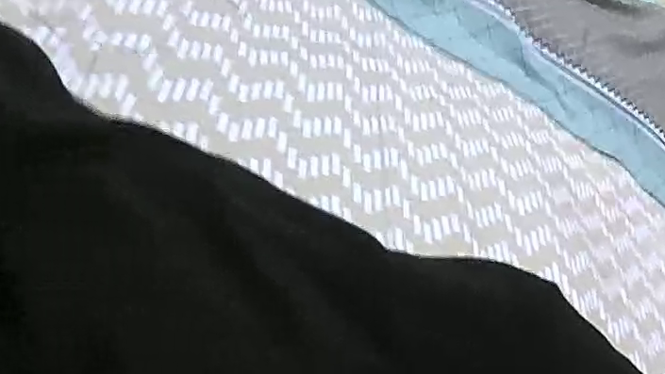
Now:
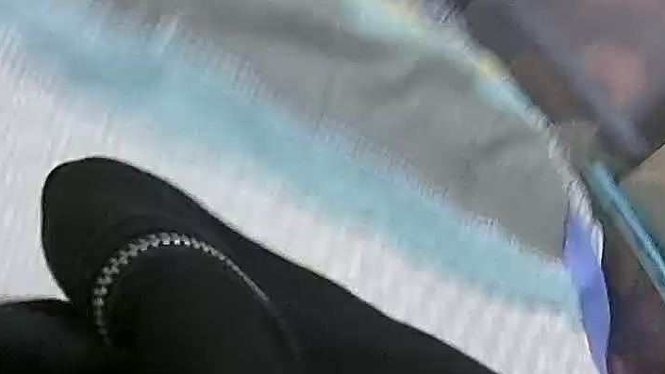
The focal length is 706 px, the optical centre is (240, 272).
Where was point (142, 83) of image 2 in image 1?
[420, 6]
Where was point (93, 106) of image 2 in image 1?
[377, 17]
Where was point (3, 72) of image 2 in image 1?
out of view
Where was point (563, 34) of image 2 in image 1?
out of view
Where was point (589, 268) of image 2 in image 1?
out of view
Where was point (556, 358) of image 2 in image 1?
out of view
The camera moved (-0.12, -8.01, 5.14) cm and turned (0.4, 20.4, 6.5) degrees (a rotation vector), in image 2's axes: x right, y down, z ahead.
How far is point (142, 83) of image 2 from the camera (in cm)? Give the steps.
Match in image 1: (420, 6)
Lens distortion: too large to triangulate
Depth ≈ 49.6 cm
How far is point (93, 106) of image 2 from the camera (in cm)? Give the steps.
Match in image 1: (377, 17)
Lens distortion: too large to triangulate
Depth ≈ 45.5 cm
